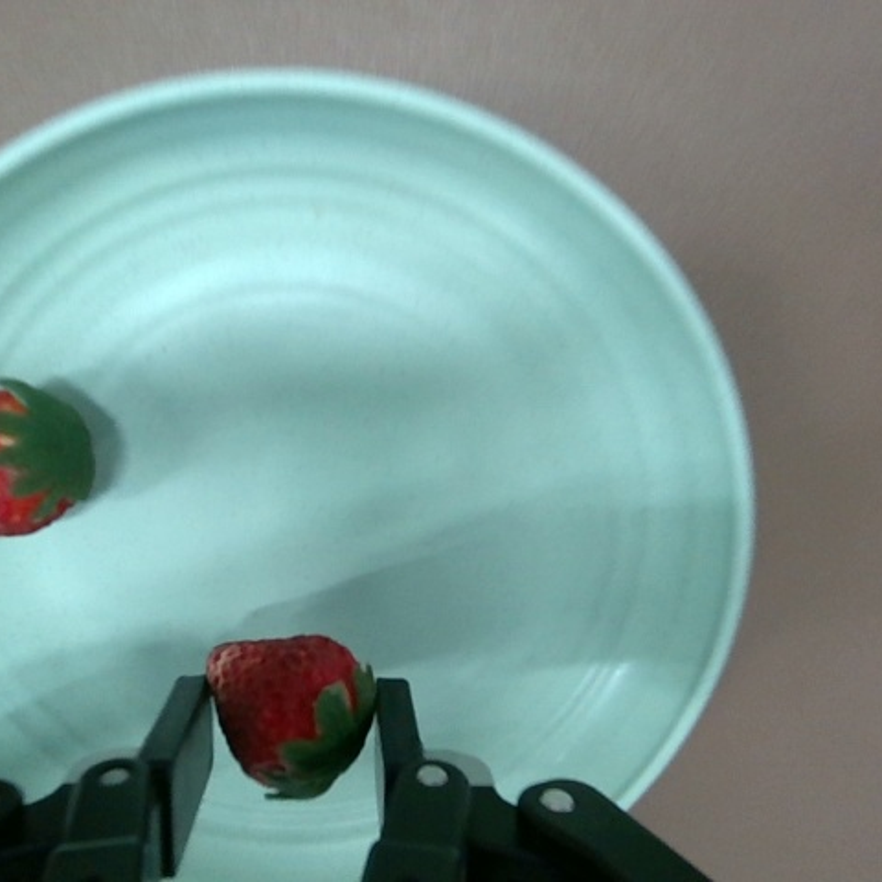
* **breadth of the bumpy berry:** 3.2 centimeters
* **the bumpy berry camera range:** 13.9 centimeters
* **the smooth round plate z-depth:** 16.2 centimeters
